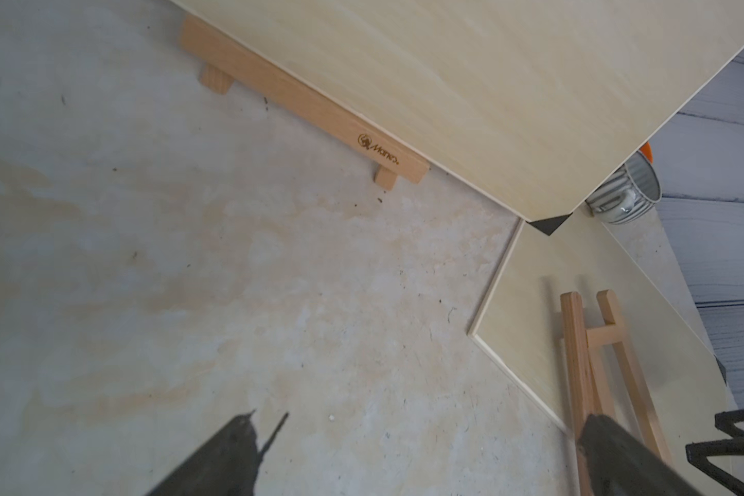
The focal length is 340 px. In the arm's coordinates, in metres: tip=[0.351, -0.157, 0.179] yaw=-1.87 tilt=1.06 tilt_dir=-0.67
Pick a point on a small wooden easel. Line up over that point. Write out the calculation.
Small wooden easel: pixel (233, 63)
Where the gripper would land: (274, 425)
Gap right in the picture ≈ -0.075 m
Gap up in the picture ≈ 0.208 m
Picture right, in the arm's axes = (cos(yaw), sin(yaw)) = (cos(-1.87), sin(-1.87)) = (-0.295, -0.956)
Picture up, in the arm's axes = (-sin(yaw), cos(yaw)) = (0.956, -0.295)
Move = gap right · picture right + gap up · picture up = -0.075 · (-0.295, -0.956) + 0.208 · (0.956, -0.295) = (0.221, 0.010) m
Goal = tip + move = (0.351, -0.157) + (0.221, 0.010) = (0.572, -0.147) m
Length of the move = √(0.221² + 0.010²) = 0.221 m
Lined up already (within 0.02 m)? 0.221 ≥ 0.02, so no
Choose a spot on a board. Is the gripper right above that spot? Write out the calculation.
Board: pixel (518, 35)
Where the gripper would land: (274, 425)
Gap right in the picture ≈ 0.083 m
Gap up in the picture ≈ 0.215 m
Picture right, in the arm's axes = (cos(yaw), sin(yaw)) = (cos(-1.87), sin(-1.87)) = (-0.295, -0.956)
Picture up, in the arm's axes = (-sin(yaw), cos(yaw)) = (0.956, -0.295)
Move = gap right · picture right + gap up · picture up = 0.083 · (-0.295, -0.956) + 0.215 · (0.956, -0.295) = (0.181, -0.143) m
Goal = tip + move = (0.351, -0.157) + (0.181, -0.143) = (0.532, -0.300) m
Length of the move = √(0.181² + (-0.143)²) = 0.231 m
Lined up (within 0.02 m)? 0.231 ≥ 0.02, so no
